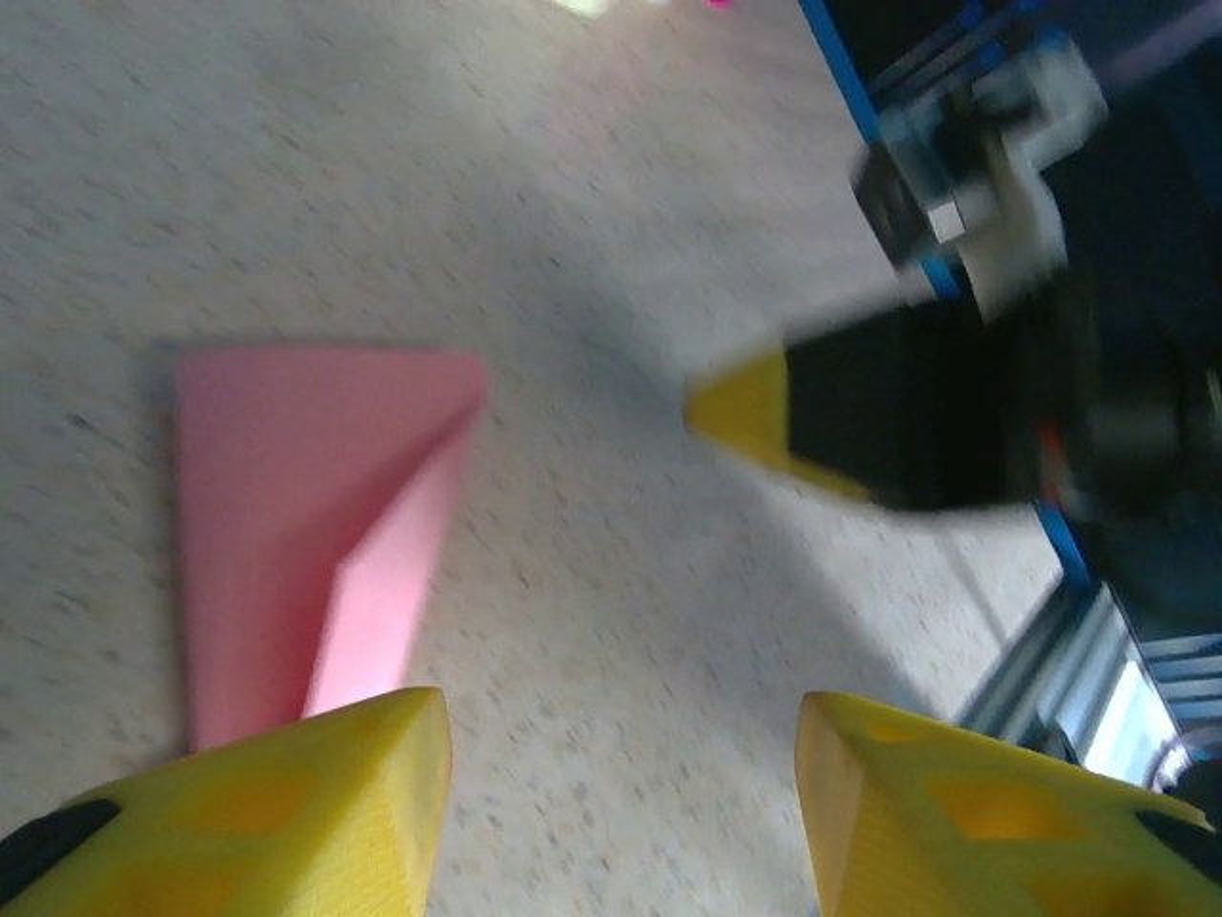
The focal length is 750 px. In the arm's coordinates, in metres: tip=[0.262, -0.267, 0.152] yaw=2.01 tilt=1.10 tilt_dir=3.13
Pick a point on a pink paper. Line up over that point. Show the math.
Pink paper: pixel (319, 453)
Going straight down, the gripper lands at: (269, 774)
Error right in the picture: about -0.004 m
Error up in the picture: about 0.090 m
Picture right, in the arm's axes = (cos(yaw), sin(yaw)) = (cos(2.01), sin(2.01)) = (-0.425, 0.905)
Picture up, in the arm's axes = (-sin(yaw), cos(yaw)) = (-0.905, -0.425)
Move = error right * picture right + error up * picture up = -0.004 * (-0.425, 0.905) + 0.090 * (-0.905, -0.425) = (-0.080, -0.042) m
Goal = tip + move = (0.262, -0.267) + (-0.080, -0.042) = (0.182, -0.309) m
Length of the move = sqrt((-0.080)^2 + (-0.042)^2) = 0.090 m
Lined up before moving (within 0.02 m)? 0.090 >= 0.02, so no
